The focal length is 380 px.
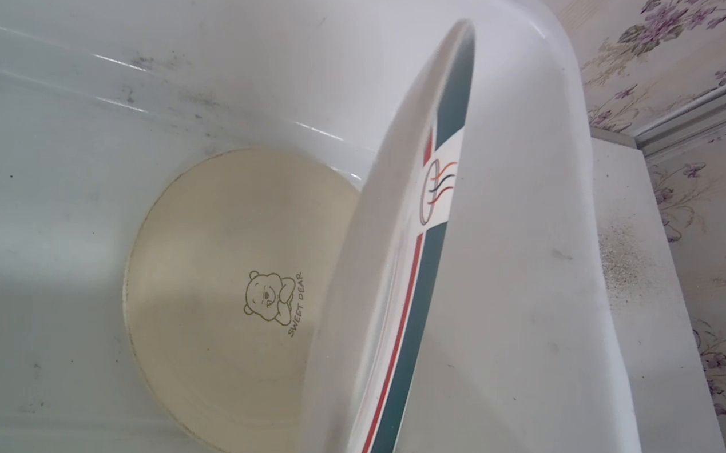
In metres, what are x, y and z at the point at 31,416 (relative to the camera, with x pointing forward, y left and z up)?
(0.176, 0.182, -0.097)

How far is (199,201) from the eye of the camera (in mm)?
241

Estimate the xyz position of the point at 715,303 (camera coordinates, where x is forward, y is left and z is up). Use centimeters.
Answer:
(63.0, -49.1, -10.9)

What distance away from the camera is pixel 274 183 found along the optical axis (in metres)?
0.270

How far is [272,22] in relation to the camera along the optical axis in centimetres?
25.0

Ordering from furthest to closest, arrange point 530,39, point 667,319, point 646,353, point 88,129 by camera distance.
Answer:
1. point 667,319
2. point 646,353
3. point 530,39
4. point 88,129

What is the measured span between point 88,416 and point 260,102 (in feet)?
0.768

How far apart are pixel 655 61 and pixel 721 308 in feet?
1.113

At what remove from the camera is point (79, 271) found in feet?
0.689

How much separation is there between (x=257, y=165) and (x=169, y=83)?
0.091 metres

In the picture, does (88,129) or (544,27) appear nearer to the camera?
(88,129)

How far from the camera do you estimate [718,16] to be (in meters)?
0.499

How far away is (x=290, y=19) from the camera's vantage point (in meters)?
0.250

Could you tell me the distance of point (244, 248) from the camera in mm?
253

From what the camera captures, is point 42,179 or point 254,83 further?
point 254,83

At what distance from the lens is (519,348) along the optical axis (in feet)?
0.808

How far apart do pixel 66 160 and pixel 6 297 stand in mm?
88
